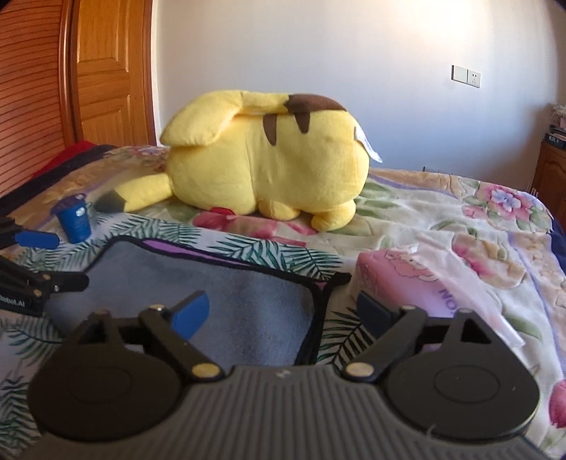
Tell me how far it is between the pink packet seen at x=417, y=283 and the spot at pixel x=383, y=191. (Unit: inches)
Approximately 14.9 in.
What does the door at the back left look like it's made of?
It looks like it's made of wood.
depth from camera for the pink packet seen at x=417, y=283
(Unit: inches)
Approximately 7.7 in.
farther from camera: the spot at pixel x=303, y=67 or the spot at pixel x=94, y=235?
It's the spot at pixel x=303, y=67.
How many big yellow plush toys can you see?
Just one.
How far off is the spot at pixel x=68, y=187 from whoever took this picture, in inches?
Depth: 18.9 in.
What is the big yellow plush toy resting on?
It is resting on a bed covered with patterned fabric.
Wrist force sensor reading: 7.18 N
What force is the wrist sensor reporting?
The wrist sensor is reporting 7.18 N.
